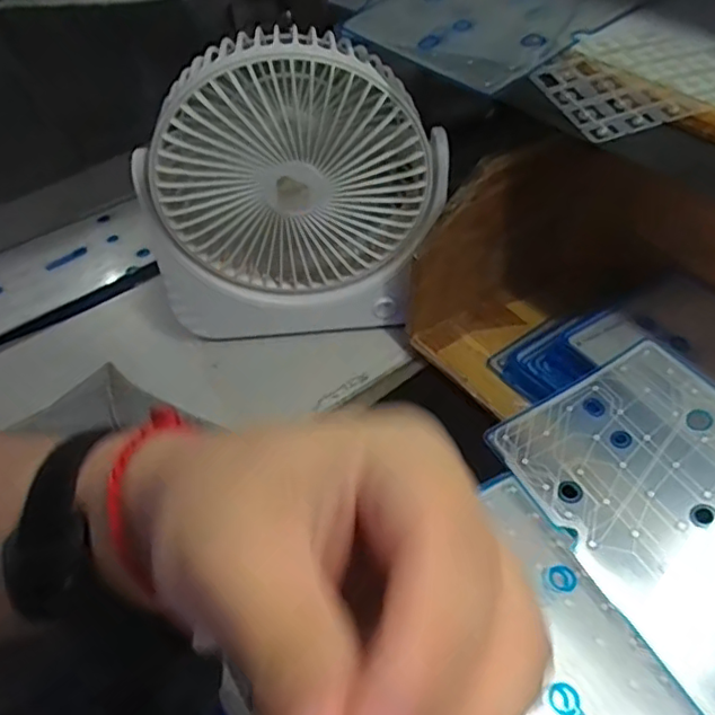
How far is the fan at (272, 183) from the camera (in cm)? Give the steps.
Opposite edges: (131, 172), (449, 172)
Actual size ≈ 20.3 cm
Size in pixels = 449 − 131 = 318 px
Focal length ≈ 640 px
Distance from the camera = focal length × actual size / size in pixels = 640 × 20.3 / 318 = 40.9 cm
